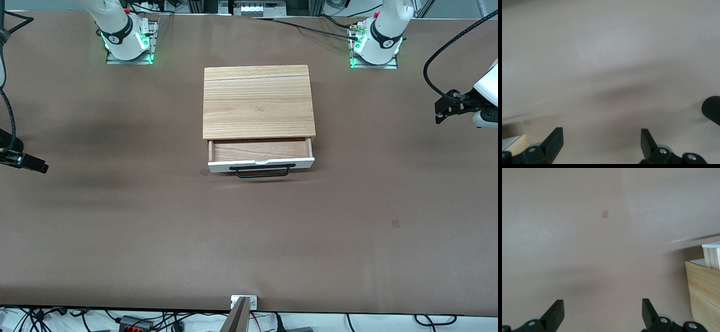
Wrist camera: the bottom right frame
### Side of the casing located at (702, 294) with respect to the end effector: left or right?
Right.

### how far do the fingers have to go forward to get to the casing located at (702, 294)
~28.1 cm.

